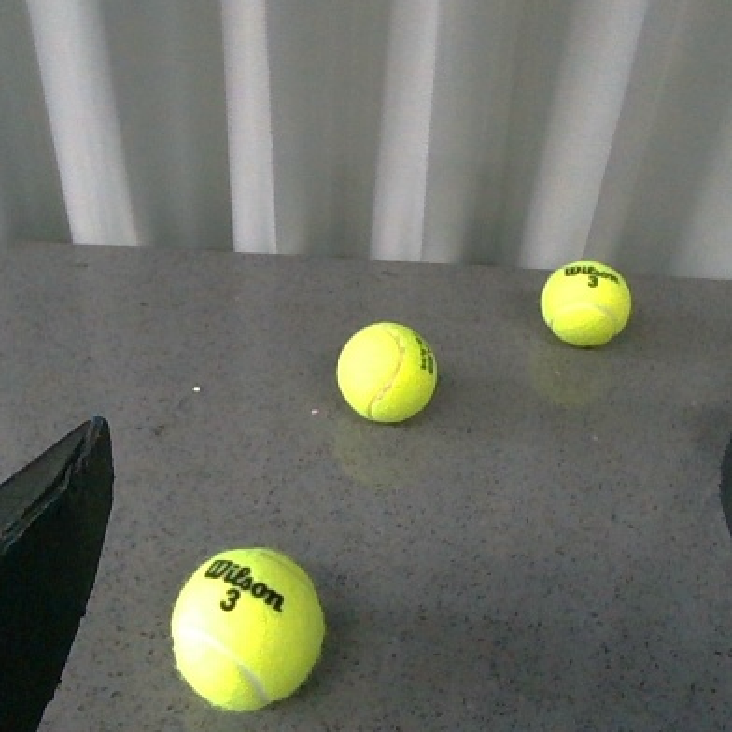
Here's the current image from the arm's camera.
Give me the side offset to the ball at <251, 628>, measured from the fingertips. Use cm. Roughly is fine. Reply in plain English. Answer: Best guess: 5 centimeters to the left.
how far is the ball at <251, 628> in front of gripper along the direction its pointing
Use cm. Roughly is fine. Reply in plain English. Answer: I'd say 12 centimeters.
